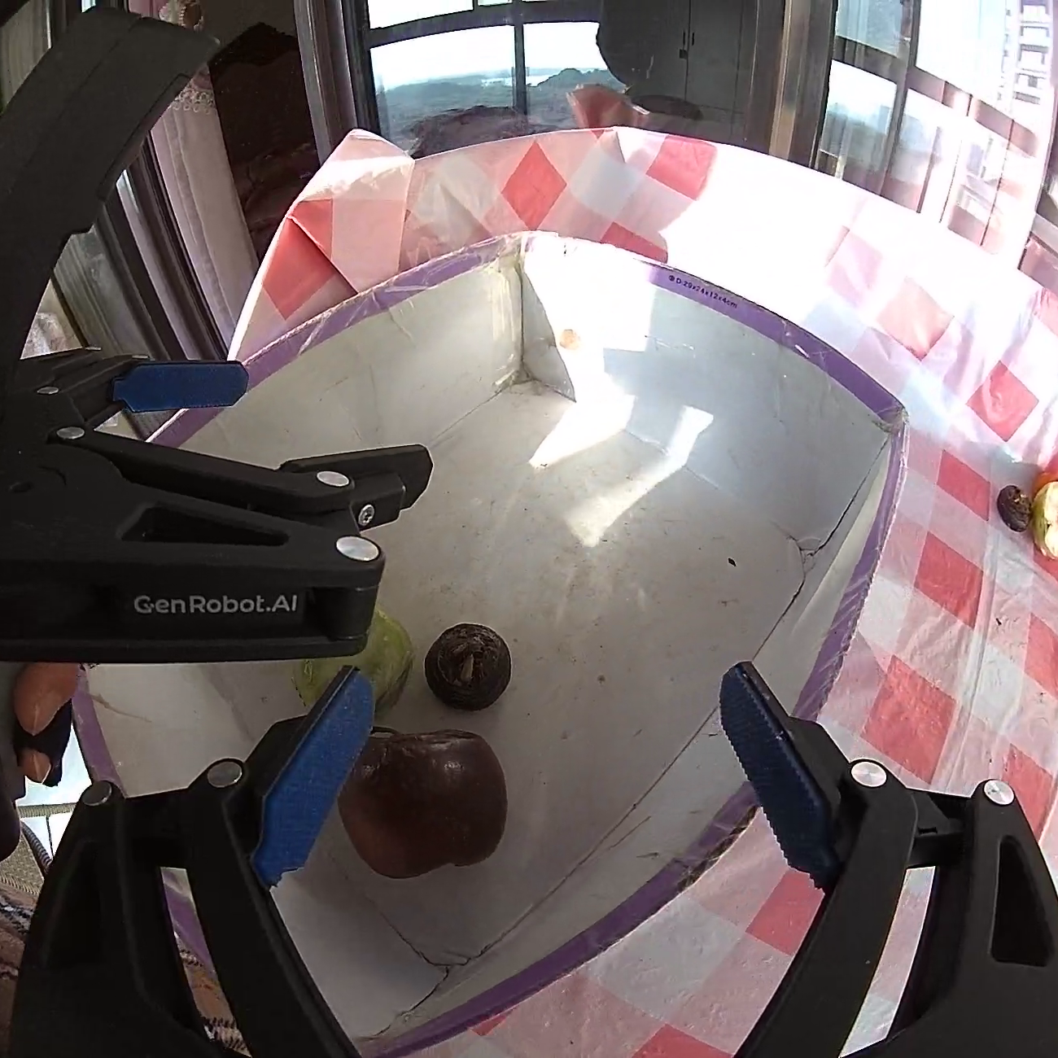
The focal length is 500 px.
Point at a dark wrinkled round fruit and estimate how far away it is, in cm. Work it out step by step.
Location: (465, 666)
Edges: (467, 623), (467, 710)
Apparent size = 710 - 623 = 87 px
Real size ~ 4.1 cm
Depth = focal length * real size / apparent size = 500 * 4.1 / 87 = 23.6 cm
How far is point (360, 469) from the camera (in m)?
0.116
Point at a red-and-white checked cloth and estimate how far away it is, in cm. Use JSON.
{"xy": [954, 684], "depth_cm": 21.7}
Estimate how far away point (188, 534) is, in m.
0.069
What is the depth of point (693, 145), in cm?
30.9
